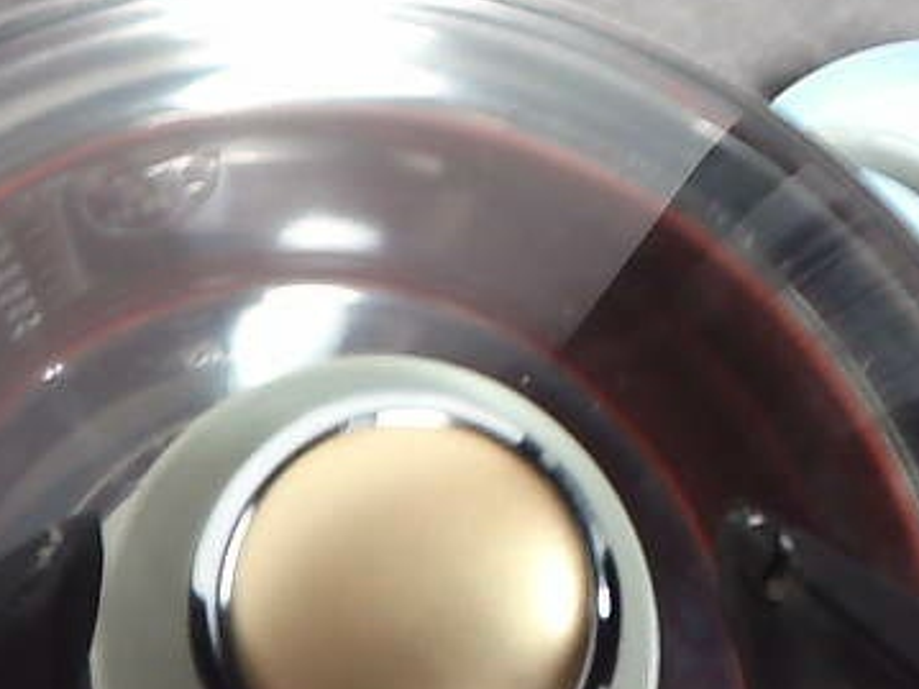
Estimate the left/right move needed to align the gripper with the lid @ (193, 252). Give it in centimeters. left 4.3
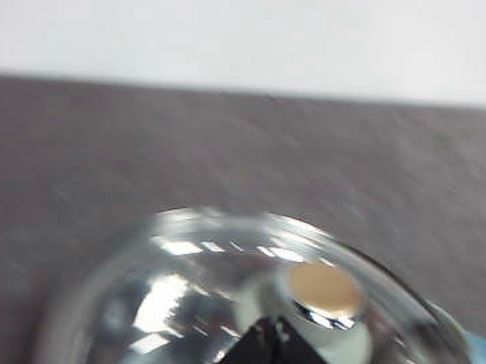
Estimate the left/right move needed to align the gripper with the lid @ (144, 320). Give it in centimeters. left 7.6
